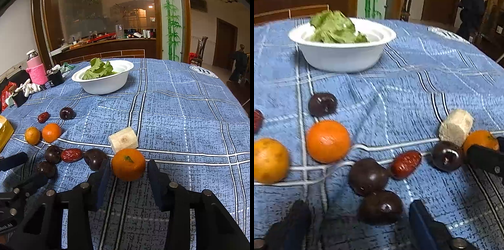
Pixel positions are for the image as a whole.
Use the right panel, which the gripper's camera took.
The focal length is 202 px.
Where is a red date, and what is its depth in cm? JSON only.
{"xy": [405, 165], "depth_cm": 14.6}
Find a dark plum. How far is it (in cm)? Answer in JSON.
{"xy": [380, 207], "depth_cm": 11.7}
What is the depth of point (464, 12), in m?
2.121
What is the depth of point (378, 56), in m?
0.254
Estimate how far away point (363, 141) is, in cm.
17.4
